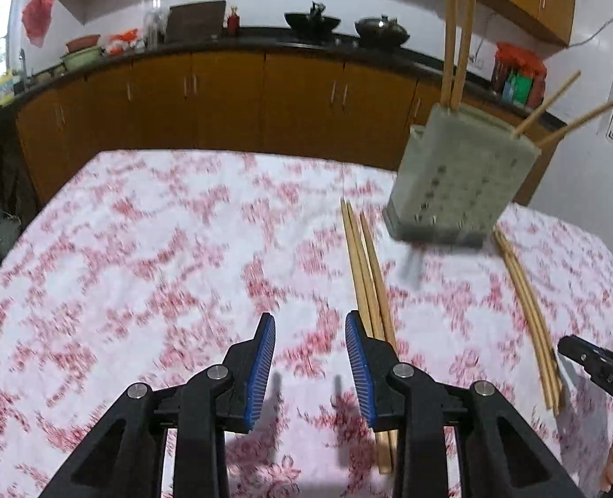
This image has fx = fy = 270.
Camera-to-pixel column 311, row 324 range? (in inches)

7.6

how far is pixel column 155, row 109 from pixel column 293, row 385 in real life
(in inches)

62.9

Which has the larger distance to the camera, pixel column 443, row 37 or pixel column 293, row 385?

pixel column 443, row 37

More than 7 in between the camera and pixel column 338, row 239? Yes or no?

yes

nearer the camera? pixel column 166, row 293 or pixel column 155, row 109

pixel column 166, row 293

